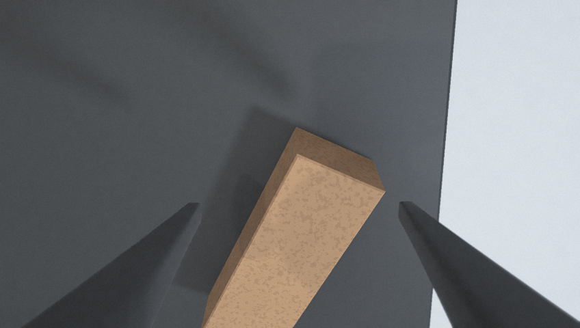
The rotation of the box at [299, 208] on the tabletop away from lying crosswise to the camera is 65°.
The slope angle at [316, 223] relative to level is 0°.
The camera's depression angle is 63°.
